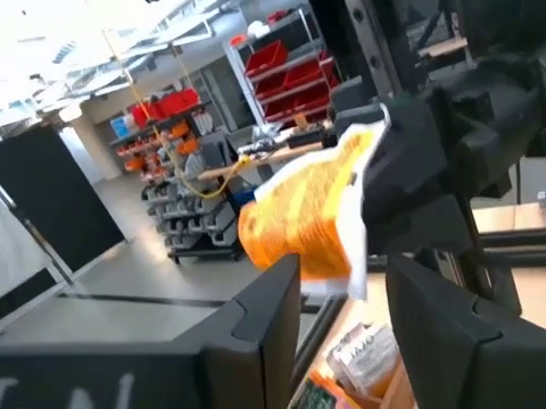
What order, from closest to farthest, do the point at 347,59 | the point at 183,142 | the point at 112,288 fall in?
the point at 347,59 < the point at 183,142 < the point at 112,288

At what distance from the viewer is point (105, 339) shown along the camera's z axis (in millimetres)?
2872

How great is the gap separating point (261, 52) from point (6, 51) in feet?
9.981

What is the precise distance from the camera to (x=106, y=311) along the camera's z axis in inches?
131.30

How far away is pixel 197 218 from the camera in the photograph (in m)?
3.223

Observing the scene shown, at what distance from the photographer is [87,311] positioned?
352.9 centimetres

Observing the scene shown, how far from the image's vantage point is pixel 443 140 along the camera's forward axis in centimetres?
14.3

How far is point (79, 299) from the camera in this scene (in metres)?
3.963

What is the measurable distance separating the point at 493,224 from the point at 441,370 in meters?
0.636

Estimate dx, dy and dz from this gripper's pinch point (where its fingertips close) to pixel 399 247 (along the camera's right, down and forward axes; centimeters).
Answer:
(2.9, -0.3, 3.6)

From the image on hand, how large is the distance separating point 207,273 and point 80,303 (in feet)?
5.022

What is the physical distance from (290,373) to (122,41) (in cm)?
583.8

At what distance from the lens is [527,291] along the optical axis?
45.3 centimetres

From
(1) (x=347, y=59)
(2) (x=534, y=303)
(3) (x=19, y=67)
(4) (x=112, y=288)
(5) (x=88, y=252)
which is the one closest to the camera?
(1) (x=347, y=59)

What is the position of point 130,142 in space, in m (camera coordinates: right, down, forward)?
(-1.163, -0.510, 3.164)

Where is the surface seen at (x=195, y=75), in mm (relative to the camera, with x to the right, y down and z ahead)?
(-1086, -1829, 5358)

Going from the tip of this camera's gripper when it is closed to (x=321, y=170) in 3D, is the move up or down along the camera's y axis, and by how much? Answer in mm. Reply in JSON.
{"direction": "up", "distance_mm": 31}

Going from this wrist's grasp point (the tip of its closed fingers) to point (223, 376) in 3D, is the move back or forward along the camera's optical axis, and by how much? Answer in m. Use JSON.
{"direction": "back", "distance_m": 0.065}

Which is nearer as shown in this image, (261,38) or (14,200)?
(14,200)

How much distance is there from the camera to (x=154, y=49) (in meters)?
5.238

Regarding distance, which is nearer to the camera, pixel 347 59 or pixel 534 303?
pixel 347 59

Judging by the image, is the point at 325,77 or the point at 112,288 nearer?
the point at 112,288

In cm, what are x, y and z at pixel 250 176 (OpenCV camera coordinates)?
(-22.7, -30.1, 403.3)

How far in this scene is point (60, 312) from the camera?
3800 mm

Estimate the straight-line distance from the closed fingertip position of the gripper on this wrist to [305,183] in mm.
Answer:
33

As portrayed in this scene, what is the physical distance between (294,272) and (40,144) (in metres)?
5.047

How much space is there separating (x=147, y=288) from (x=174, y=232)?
0.562 meters
